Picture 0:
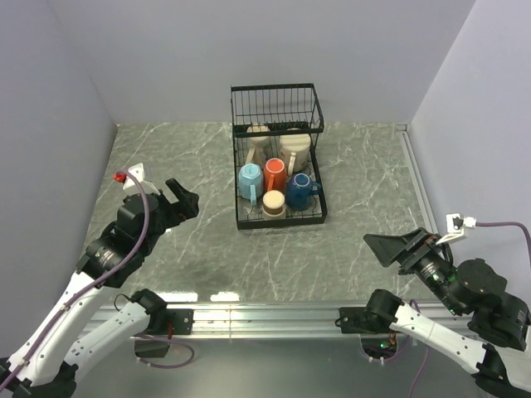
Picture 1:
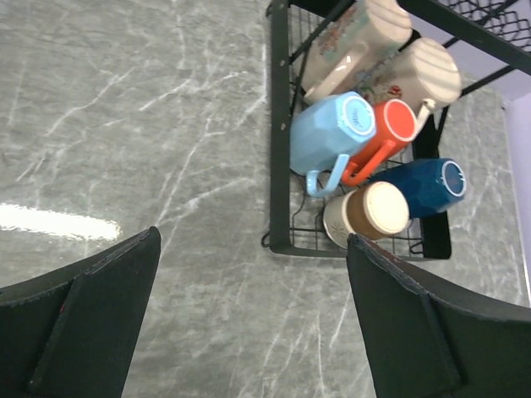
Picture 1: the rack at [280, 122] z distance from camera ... 0.427 m
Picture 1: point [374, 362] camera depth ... 0.109 m
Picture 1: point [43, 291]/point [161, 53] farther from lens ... point [161, 53]
